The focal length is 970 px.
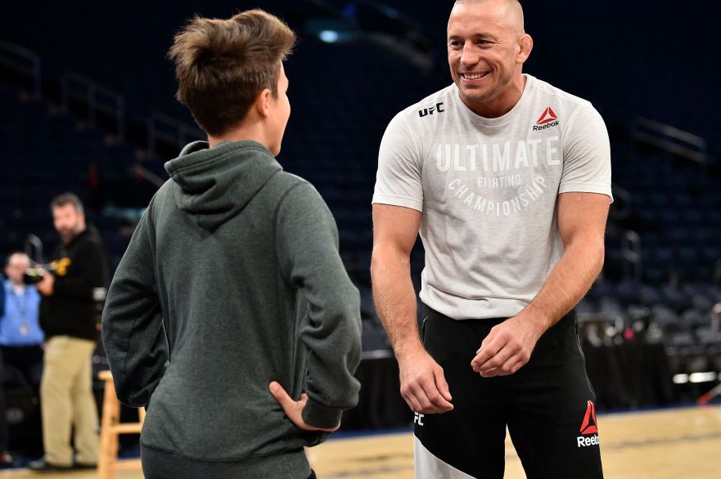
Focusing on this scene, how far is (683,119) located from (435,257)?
16.6 m

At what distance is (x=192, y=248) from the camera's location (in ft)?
5.66

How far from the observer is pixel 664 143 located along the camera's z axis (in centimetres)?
1692

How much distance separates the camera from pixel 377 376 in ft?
26.0

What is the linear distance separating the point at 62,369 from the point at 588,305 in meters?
6.38

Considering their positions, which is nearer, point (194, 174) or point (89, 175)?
point (194, 174)

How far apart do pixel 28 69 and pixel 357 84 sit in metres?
5.36

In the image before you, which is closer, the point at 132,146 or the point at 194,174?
the point at 194,174

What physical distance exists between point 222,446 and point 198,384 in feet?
0.38

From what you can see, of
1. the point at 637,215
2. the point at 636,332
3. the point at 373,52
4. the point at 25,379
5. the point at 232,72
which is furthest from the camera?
the point at 373,52

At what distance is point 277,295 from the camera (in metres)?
1.70

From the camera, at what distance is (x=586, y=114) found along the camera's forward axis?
7.34 ft

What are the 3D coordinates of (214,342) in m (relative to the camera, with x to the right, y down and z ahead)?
(-0.25, 0.18, 1.68)

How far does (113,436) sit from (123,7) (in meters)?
12.0

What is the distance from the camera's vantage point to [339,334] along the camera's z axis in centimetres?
161

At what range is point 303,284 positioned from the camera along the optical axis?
1.63 metres

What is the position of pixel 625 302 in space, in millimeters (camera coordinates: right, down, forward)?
(3191, 754, 11587)

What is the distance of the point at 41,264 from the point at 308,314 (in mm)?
8303

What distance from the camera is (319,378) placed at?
1635mm

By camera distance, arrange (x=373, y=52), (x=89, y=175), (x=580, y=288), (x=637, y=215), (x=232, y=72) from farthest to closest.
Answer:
(x=373, y=52), (x=637, y=215), (x=89, y=175), (x=580, y=288), (x=232, y=72)

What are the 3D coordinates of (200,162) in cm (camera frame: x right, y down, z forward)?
(-28, -14, 173)

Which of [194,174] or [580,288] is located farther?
[580,288]

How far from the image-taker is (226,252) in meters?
1.69
